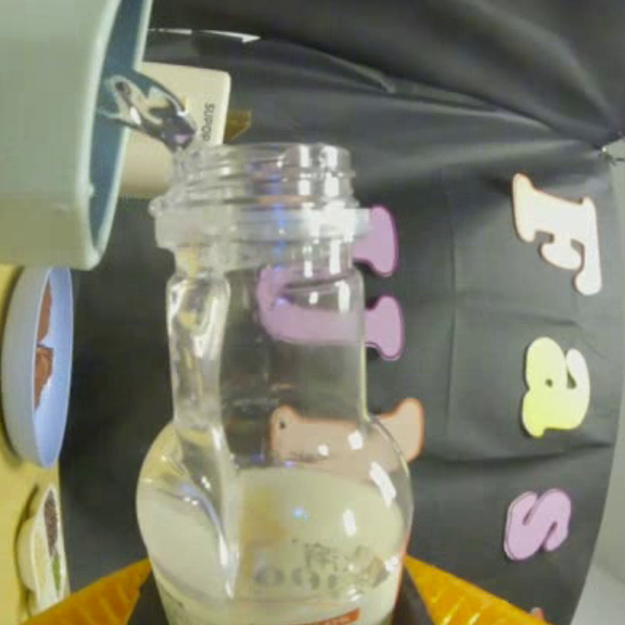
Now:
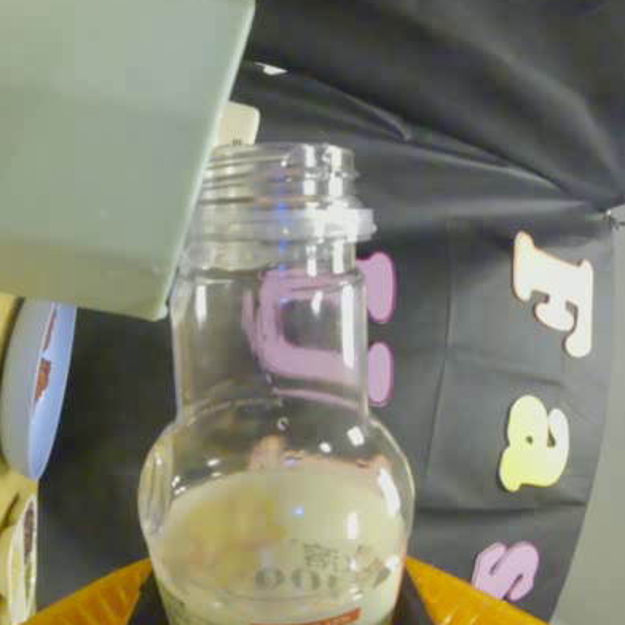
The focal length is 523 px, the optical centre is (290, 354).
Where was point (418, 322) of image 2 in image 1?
[423, 272]
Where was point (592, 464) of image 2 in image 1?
[615, 404]
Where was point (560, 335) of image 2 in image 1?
[569, 274]
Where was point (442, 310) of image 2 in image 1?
[446, 257]
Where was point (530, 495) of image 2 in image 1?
[555, 439]
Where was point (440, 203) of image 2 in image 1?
[433, 152]
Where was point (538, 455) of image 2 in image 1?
[559, 397]
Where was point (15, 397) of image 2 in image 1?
[16, 387]
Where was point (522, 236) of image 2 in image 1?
[519, 178]
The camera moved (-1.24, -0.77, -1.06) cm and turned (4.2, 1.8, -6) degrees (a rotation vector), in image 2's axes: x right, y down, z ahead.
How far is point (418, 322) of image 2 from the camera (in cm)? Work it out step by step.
In image 1: (423, 272)
Lens distortion: too large to triangulate
Depth ≈ 108.5 cm
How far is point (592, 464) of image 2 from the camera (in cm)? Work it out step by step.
In image 1: (615, 404)
Lens distortion: too large to triangulate
Depth ≈ 132.0 cm
